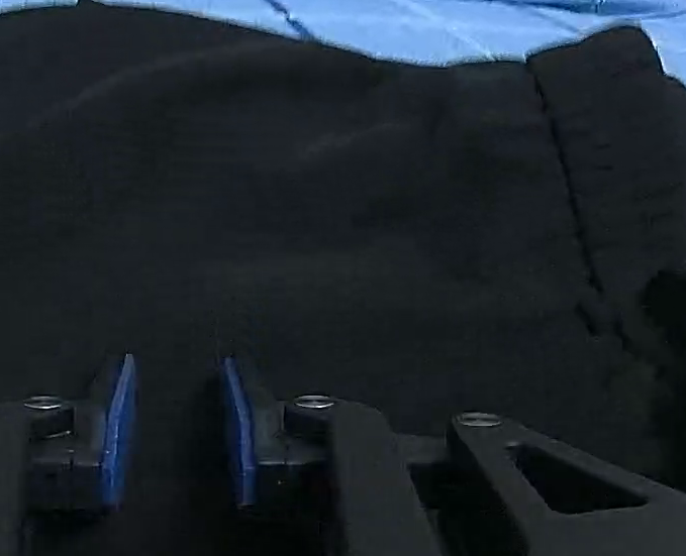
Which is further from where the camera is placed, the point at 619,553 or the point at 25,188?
the point at 25,188

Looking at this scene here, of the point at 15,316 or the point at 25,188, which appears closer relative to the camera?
the point at 15,316

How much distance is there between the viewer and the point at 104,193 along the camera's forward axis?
179 mm

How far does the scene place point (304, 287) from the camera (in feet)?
0.572

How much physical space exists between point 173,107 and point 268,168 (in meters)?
0.034

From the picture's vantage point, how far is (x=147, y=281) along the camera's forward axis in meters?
0.165

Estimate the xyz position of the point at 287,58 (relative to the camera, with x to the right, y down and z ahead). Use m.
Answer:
(-0.017, -0.070, 0.233)

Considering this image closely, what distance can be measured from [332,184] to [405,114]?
0.043 metres

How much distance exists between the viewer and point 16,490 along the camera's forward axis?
0.075 meters

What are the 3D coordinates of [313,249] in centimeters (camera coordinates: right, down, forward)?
(-0.7, -0.7, 18.5)

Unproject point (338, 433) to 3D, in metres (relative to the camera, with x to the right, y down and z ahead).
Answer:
(0.000, 0.020, 0.097)

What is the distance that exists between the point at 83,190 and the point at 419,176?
9.2 cm

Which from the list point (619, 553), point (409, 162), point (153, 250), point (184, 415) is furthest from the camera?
point (409, 162)

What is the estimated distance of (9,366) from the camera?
14.3 cm

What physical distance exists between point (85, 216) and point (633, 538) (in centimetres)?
14.4

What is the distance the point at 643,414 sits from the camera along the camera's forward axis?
17.4 centimetres

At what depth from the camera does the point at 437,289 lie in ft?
0.608

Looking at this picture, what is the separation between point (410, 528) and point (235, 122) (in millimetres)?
156

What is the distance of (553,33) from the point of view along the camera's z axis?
0.462m

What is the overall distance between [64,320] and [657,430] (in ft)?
0.463

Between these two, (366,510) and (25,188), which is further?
(25,188)

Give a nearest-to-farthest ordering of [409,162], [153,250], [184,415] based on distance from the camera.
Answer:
[184,415]
[153,250]
[409,162]

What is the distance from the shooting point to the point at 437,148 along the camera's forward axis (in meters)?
0.218
